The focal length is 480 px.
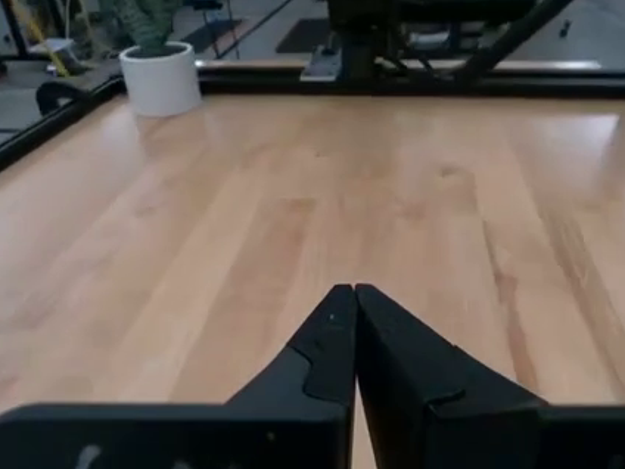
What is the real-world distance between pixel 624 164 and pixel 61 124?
2.134ft

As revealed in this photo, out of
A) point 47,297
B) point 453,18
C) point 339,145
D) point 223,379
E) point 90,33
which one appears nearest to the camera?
point 223,379

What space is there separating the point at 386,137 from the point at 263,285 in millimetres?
278

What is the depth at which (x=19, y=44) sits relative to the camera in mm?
4162

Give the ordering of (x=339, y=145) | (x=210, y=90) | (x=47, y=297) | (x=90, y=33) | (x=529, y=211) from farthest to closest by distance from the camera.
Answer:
(x=90, y=33) > (x=210, y=90) > (x=339, y=145) > (x=529, y=211) > (x=47, y=297)

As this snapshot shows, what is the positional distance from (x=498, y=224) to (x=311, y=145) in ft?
0.753

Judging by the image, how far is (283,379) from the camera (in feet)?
0.211

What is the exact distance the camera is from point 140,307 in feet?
1.076

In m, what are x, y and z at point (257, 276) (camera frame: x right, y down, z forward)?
(-0.041, 0.031, 0.350)

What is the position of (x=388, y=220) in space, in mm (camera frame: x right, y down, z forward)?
(64, -12, 404)

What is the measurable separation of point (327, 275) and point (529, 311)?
13.6 cm

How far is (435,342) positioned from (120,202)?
0.427m

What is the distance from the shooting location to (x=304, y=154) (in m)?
0.518

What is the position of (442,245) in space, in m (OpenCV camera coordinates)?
(0.101, 0.008, 0.371)

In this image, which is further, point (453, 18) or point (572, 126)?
point (453, 18)

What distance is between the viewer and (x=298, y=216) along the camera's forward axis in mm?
415

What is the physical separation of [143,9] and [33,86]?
3841 millimetres

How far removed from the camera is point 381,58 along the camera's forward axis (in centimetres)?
65.8

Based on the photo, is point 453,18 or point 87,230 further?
point 453,18

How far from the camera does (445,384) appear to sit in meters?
0.063

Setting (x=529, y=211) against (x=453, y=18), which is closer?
(x=529, y=211)

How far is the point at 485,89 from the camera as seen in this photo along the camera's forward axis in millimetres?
634

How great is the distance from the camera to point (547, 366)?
272mm
